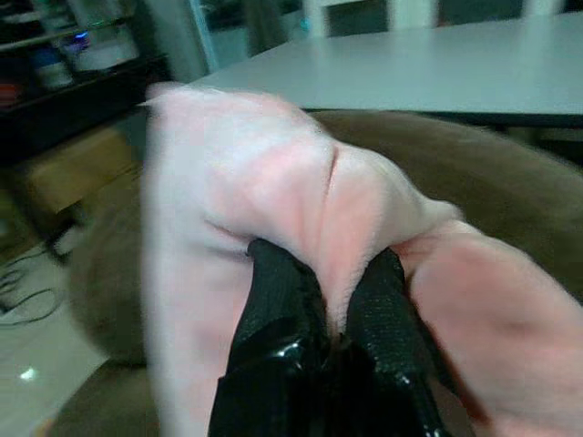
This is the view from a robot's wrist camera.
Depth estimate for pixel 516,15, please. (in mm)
about 921 mm
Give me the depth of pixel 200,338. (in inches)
about 4.6 in
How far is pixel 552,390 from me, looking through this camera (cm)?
about 7.1 cm
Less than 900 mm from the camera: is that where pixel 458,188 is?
yes
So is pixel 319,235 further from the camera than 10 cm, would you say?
no
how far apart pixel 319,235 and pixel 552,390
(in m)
about 0.053 m
